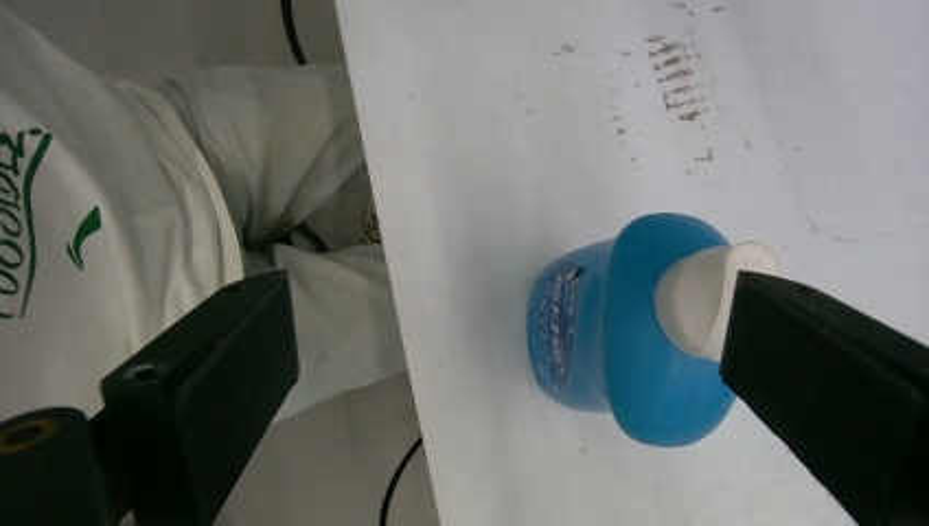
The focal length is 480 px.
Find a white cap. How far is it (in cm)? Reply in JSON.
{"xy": [695, 292], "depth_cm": 13.3}
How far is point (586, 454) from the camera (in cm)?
31.1
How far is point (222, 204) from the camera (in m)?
0.42
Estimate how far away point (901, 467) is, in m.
0.06
